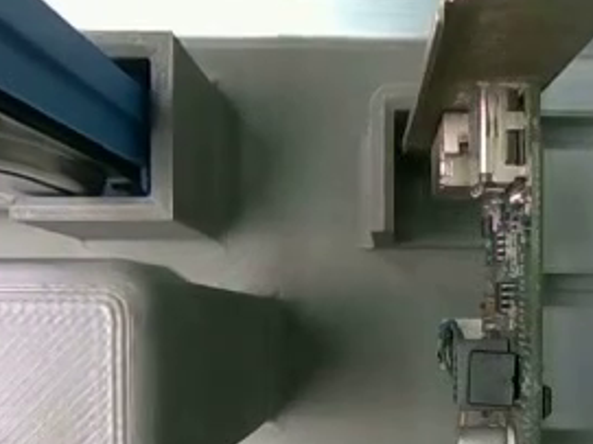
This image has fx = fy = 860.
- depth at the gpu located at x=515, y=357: 130 millimetres.
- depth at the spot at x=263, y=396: 181 millimetres.
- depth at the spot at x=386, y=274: 213 millimetres.
